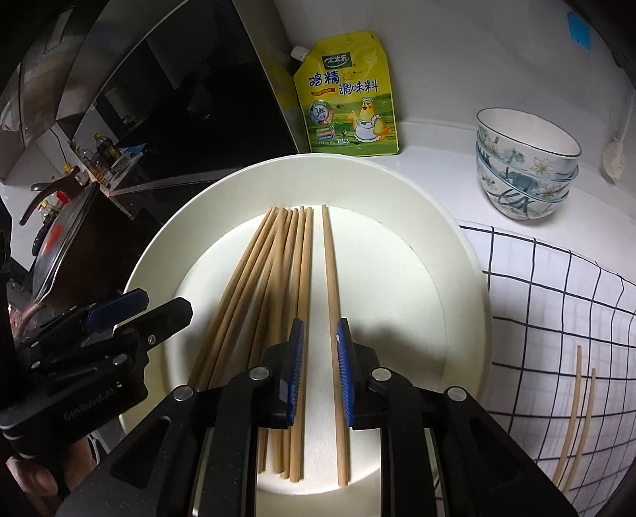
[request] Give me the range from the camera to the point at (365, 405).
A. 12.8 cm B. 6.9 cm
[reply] B
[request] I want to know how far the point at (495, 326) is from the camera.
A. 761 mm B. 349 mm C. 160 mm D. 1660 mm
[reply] C
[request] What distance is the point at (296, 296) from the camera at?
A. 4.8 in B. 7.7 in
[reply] B
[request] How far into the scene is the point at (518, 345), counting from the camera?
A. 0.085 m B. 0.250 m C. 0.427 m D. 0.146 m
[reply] D
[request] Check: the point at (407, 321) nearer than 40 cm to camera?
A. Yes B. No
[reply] A
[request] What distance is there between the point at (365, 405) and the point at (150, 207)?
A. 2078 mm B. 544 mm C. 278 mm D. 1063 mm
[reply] B
